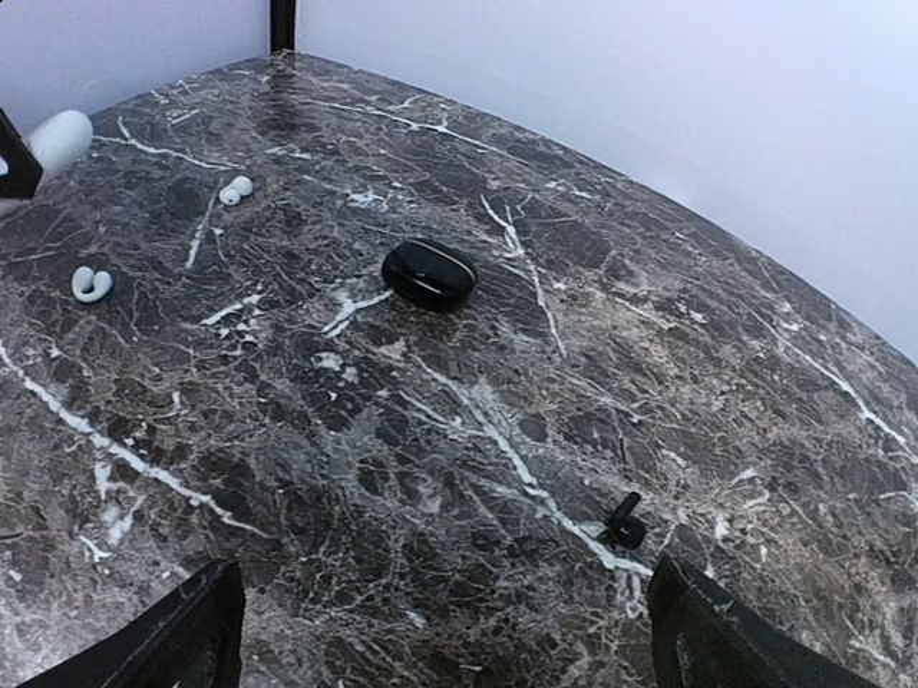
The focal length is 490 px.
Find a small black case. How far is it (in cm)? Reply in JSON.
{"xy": [428, 273], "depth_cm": 27.6}
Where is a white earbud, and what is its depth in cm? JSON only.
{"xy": [91, 285], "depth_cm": 25.5}
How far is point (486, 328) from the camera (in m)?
0.28
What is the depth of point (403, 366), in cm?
25.8
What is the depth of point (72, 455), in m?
0.19
